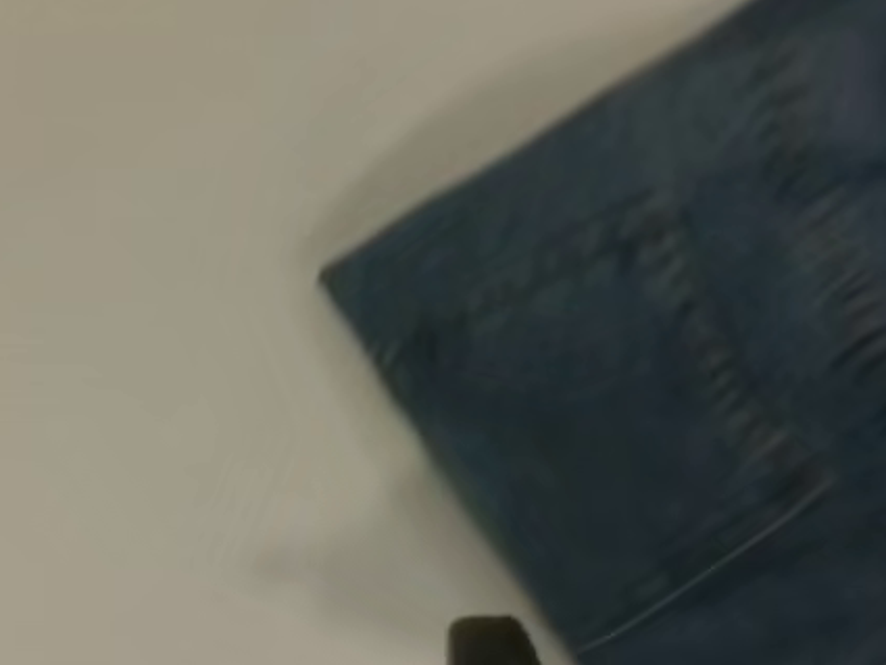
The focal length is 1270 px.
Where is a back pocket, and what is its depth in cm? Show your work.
Pixel: (586, 403)
Edges: (514, 265), (708, 577)
Size in the image = √((708 - 514)² + (577 - 265)²) = 367 px
Real size ≈ 11.2 cm
Depth = focal length · real size / size in the image = 1270 · 11.2 / 367 = 38.8 cm
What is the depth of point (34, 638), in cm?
41.2
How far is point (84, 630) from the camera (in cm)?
41.1
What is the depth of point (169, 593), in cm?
41.0
